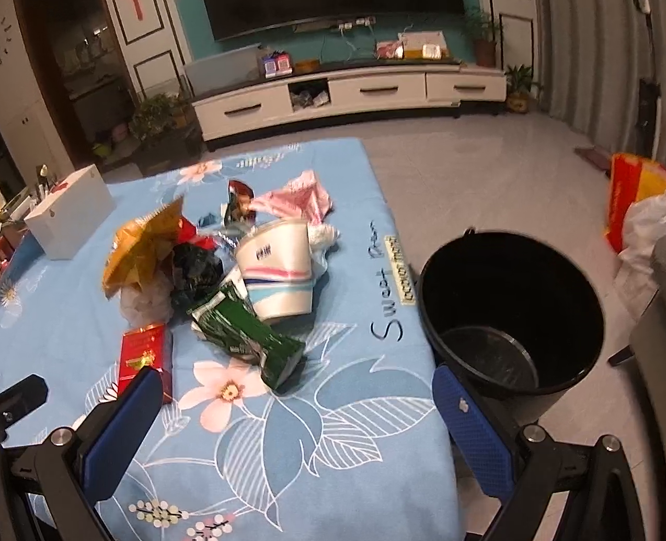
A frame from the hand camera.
(1) Tell me by how much pixel [71, 157] is farther from the camera than pixel [317, 36]. (Unit: metres) Digits only.
Solution: 0.35
(2) Which is closest to the camera between pixel [543, 284] and pixel [422, 71]?
Solution: pixel [543, 284]
(3) Estimate the camera's range to pixel [96, 383]. (Unit: metres) Digits only.
Solution: 0.28
(4) Pixel [498, 77] — depth in metres? Digits only.
Solution: 1.64
(5) Estimate how far pixel [71, 157] lies from pixel [221, 56] in the physical scene. (Unit: metres) Digits only.
Solution: 1.76
